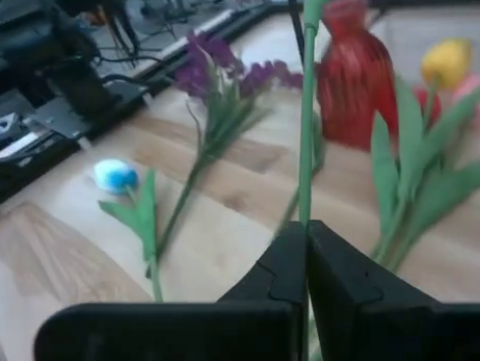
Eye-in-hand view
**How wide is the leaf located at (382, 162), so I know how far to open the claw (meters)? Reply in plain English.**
To grasp the leaf located at (382, 162), the gripper must open about 0.017 meters.

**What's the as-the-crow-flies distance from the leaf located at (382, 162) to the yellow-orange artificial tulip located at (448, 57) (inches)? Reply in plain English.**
The segment joining the leaf located at (382, 162) and the yellow-orange artificial tulip located at (448, 57) has a length of 3.9 inches.

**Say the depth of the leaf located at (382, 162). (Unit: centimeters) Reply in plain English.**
The depth of the leaf located at (382, 162) is 23.7 centimeters.

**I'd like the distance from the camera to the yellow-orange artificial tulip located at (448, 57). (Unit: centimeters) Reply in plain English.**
Seen from the camera, the yellow-orange artificial tulip located at (448, 57) lies at a depth of 25.4 centimeters.

